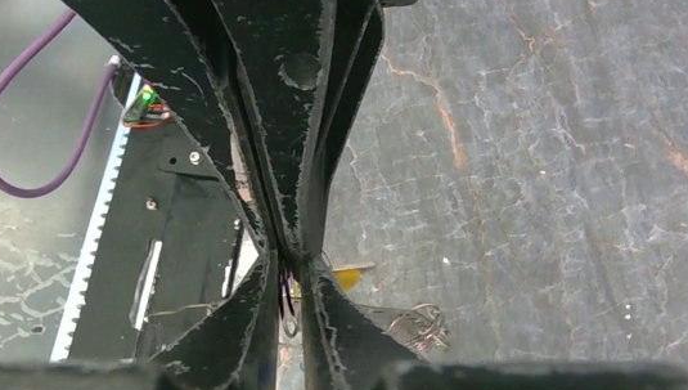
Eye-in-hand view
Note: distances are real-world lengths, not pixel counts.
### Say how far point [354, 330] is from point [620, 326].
Just about 38.0cm.

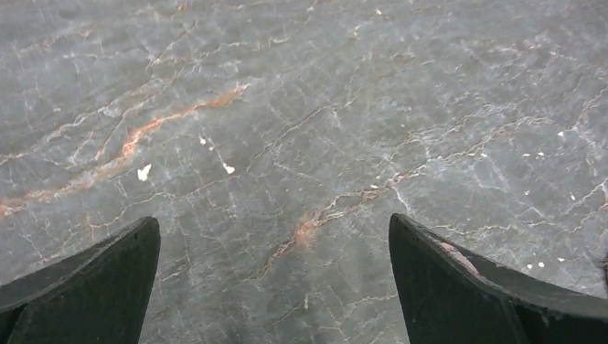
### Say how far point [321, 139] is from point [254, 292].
Just about 10.0cm.

